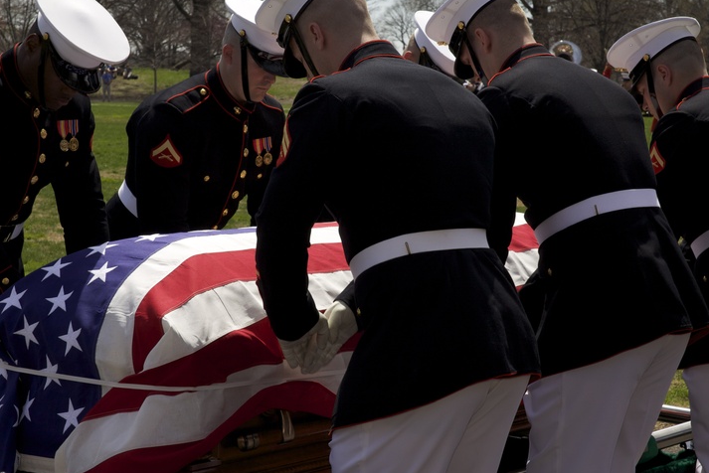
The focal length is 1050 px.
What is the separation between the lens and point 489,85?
302 centimetres

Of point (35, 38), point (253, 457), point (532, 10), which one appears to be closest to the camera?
point (253, 457)

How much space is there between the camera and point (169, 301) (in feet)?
8.61

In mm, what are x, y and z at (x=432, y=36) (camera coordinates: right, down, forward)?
(240, -620, 3245)

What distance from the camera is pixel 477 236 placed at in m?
2.43

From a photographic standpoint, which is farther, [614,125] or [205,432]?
[614,125]

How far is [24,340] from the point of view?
273cm

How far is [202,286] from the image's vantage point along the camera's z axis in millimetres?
2711

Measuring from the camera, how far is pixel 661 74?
3777 millimetres

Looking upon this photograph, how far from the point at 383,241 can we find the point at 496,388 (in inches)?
17.1

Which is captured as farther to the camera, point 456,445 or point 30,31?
point 30,31

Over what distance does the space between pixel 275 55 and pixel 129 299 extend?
5.05 feet

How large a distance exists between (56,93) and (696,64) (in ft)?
7.26

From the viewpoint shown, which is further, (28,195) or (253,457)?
(28,195)

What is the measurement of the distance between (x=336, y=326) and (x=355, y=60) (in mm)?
638

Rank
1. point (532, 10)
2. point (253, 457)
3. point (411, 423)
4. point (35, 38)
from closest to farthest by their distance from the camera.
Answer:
point (411, 423) < point (253, 457) < point (35, 38) < point (532, 10)

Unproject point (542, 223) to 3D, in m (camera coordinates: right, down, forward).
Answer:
(0.54, -0.04, 3.03)

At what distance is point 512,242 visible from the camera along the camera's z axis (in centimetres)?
375

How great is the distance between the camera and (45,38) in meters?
3.19

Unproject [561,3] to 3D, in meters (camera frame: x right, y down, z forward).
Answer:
(7.61, -8.58, 38.61)

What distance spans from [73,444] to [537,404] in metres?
1.30

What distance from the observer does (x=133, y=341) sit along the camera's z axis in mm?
2548

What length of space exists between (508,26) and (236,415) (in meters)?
1.43
